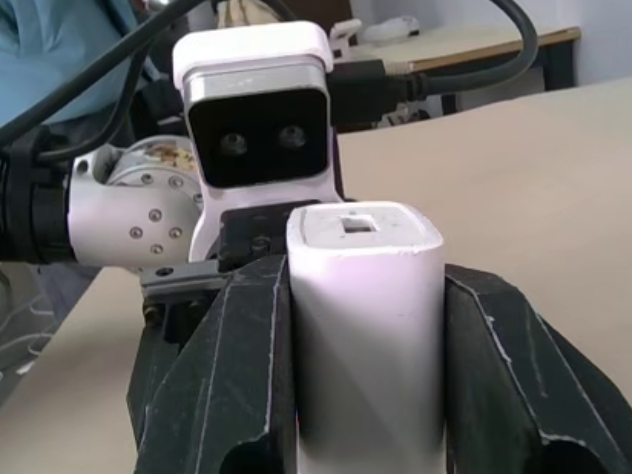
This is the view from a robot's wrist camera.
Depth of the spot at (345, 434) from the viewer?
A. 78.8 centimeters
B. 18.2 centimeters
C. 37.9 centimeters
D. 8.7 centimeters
D
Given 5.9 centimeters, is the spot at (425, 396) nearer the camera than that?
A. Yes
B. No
B
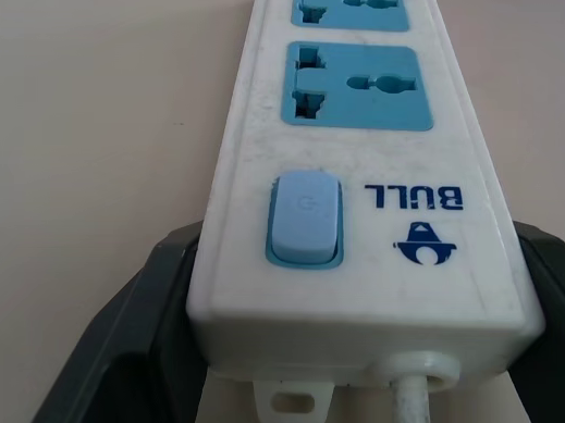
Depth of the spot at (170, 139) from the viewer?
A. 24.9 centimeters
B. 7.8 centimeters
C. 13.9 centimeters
C
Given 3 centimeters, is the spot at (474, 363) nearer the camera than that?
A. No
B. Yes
A
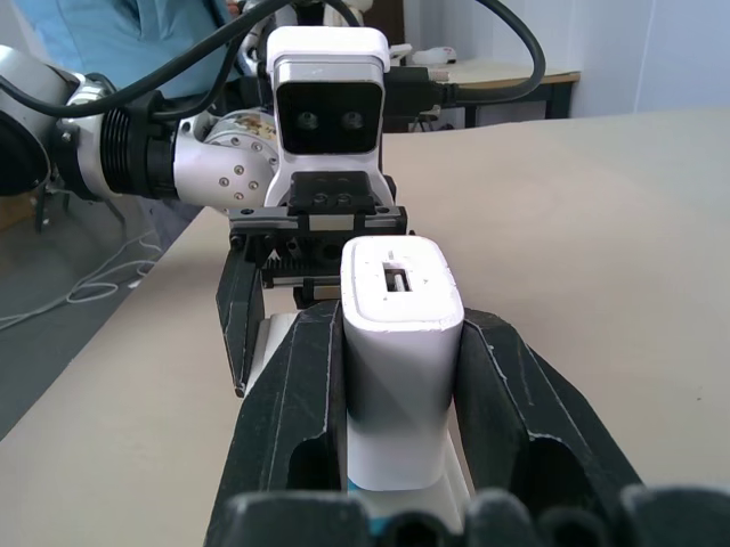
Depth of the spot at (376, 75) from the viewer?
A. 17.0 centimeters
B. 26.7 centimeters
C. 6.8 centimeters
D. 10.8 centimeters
A
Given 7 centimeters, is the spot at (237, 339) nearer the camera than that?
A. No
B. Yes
A
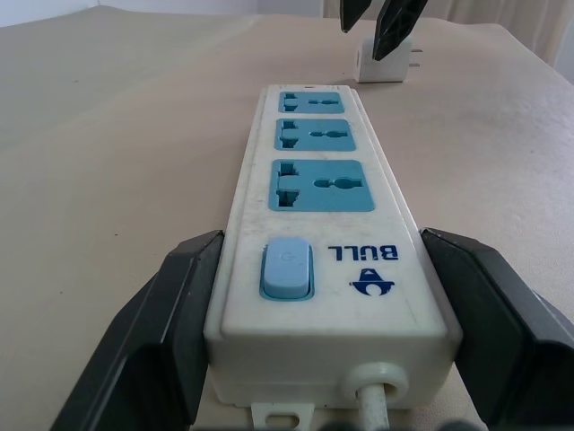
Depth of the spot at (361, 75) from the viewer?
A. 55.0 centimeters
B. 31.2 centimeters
B
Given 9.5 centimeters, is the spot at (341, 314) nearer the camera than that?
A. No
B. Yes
B
